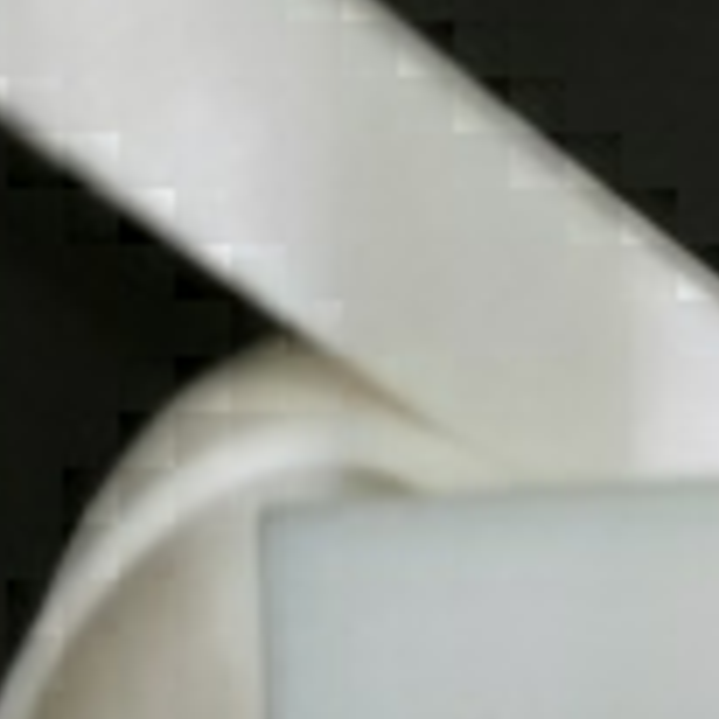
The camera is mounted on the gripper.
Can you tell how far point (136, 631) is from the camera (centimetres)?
15.1 centimetres, roughly.
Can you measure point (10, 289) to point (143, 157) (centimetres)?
Straight line: 4.2 centimetres.
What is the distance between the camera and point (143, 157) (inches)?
I'd estimate 4.8 inches.
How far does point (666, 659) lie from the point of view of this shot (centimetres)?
Looks like 7.6 centimetres.
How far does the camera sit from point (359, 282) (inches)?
4.9 inches, roughly.
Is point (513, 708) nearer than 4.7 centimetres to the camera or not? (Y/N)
N
